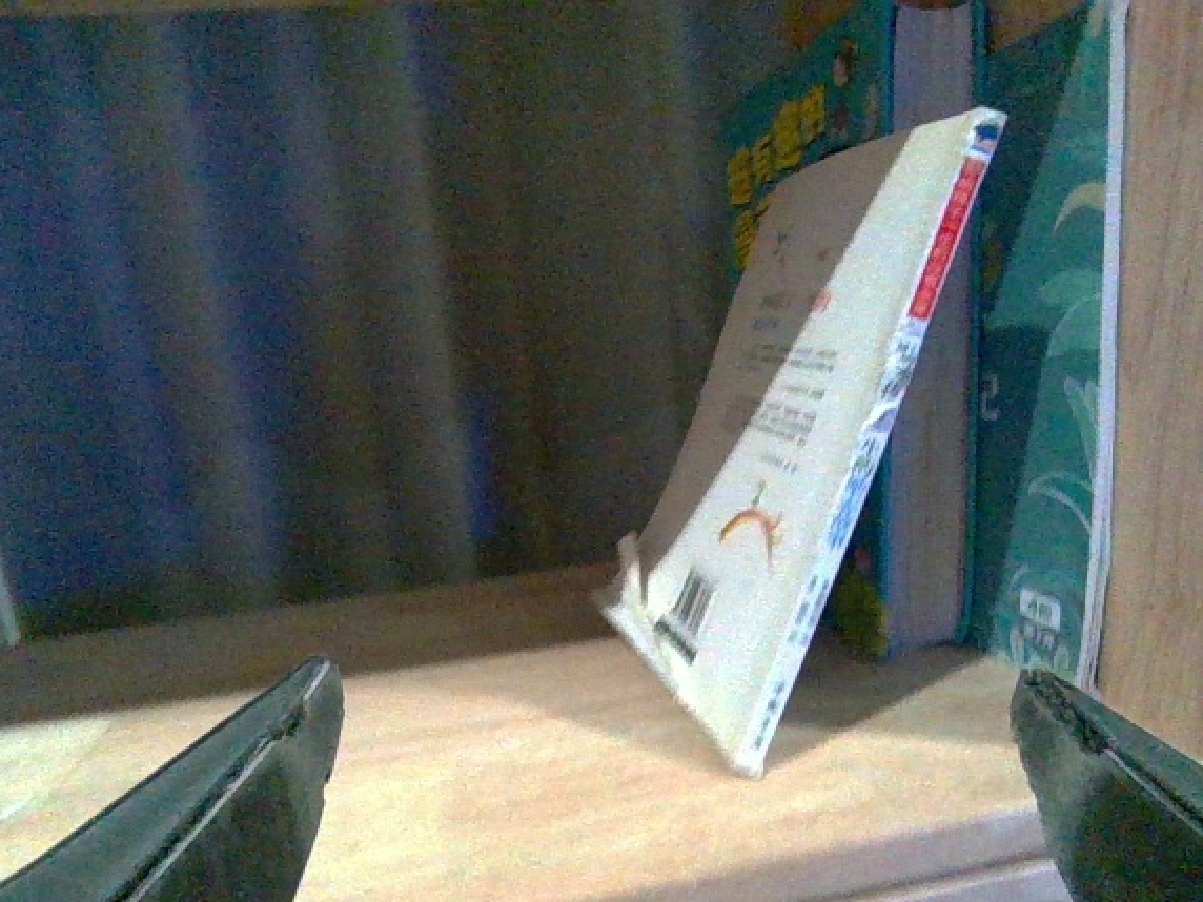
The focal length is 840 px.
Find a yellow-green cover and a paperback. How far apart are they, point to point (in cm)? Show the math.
Yellow-green cover: at (810, 146), depth ≈ 34.4 cm
Paperback: at (823, 453), depth ≈ 26.0 cm
Difference across the image ≈ 13.4 cm
Depth difference = 34.4 - 26.0 = 8.4 cm
Total distance = sqrt(difference across the image^2 + depth difference^2) = sqrt(13.4^2 + 8.4^2) = 15.8 cm
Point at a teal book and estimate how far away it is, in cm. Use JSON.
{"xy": [1040, 381], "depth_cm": 28.2}
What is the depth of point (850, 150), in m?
0.302
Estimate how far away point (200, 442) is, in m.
0.554
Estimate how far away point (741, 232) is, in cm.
42.6
